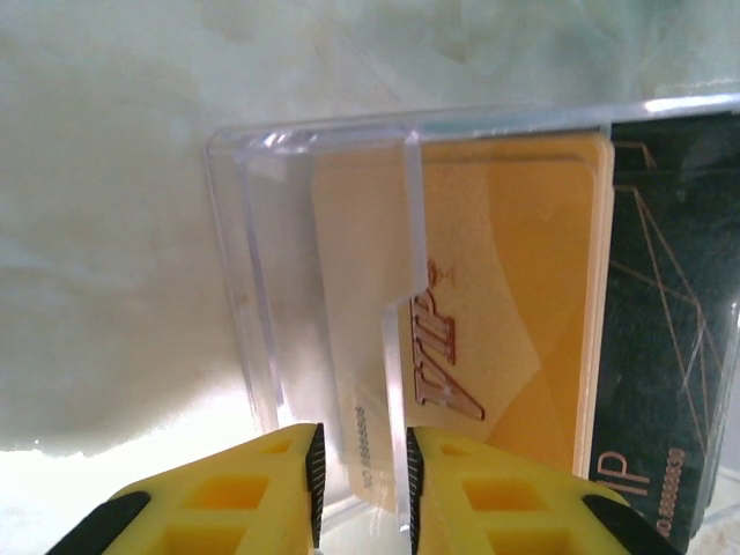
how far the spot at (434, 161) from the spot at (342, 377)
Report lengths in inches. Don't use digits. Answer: two inches
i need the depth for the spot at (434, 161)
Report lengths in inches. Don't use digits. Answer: three inches
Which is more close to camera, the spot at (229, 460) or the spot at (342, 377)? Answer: the spot at (229, 460)
